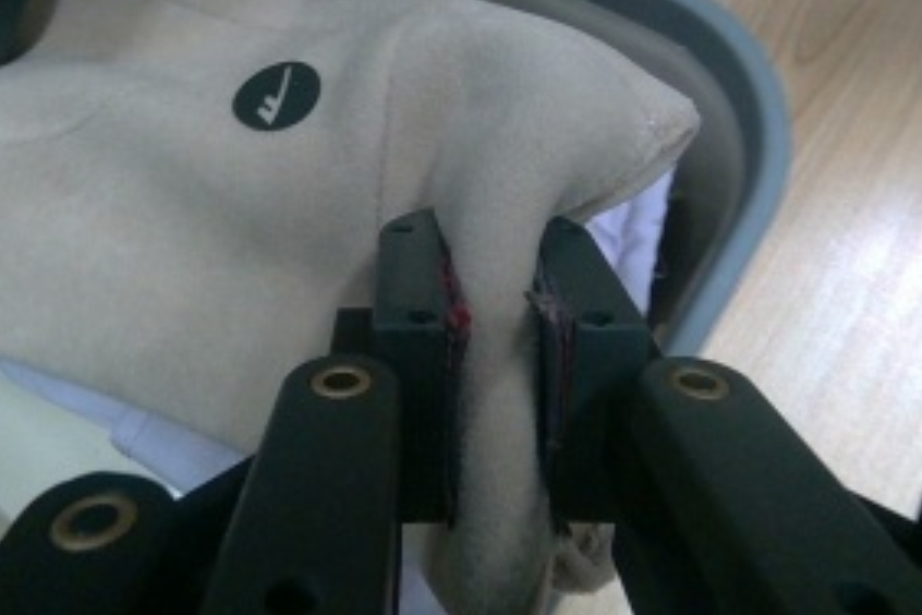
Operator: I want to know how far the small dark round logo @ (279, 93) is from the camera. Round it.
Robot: Around 13 centimeters
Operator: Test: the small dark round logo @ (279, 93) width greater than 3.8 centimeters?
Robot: No
